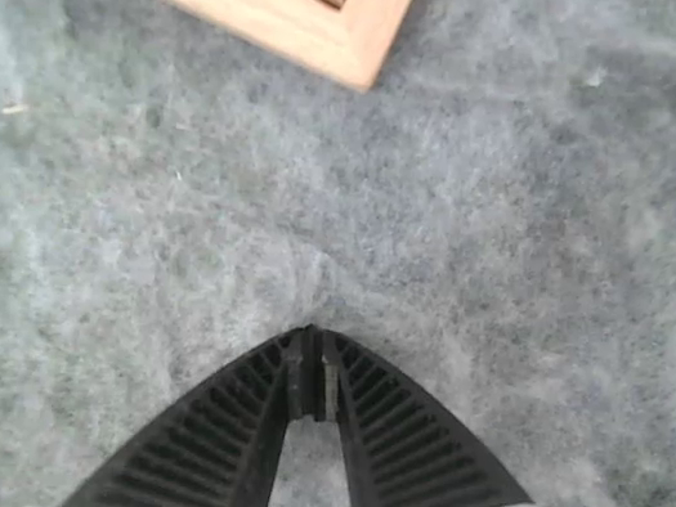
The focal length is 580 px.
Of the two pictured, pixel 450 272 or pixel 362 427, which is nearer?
pixel 362 427

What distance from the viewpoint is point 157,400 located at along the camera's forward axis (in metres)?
0.120

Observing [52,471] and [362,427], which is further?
[52,471]

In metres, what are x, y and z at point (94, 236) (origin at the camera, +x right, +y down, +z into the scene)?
(-0.046, -0.003, 0.111)

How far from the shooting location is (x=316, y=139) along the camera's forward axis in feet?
0.363

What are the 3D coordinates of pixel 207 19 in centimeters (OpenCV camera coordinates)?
(-2.1, -3.8, 9.6)

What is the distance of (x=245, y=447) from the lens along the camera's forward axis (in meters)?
0.092

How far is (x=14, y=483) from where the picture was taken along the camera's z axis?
12.1 cm

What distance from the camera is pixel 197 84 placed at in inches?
4.19

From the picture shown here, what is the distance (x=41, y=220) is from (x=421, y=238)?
72 millimetres

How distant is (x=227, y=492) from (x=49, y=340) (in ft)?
0.176

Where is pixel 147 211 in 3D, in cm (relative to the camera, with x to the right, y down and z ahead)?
(-3.6, -0.8, 11.1)

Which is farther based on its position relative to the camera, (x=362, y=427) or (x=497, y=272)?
(x=497, y=272)

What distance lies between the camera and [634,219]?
119 mm

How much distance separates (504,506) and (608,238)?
0.064 meters

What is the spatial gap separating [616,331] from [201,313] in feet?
0.289

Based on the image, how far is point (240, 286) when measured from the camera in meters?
0.116

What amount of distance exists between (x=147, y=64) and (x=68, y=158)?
22mm

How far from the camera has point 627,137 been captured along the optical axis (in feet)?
0.374

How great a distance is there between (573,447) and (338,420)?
58 mm

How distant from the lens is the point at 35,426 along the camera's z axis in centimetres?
11.9
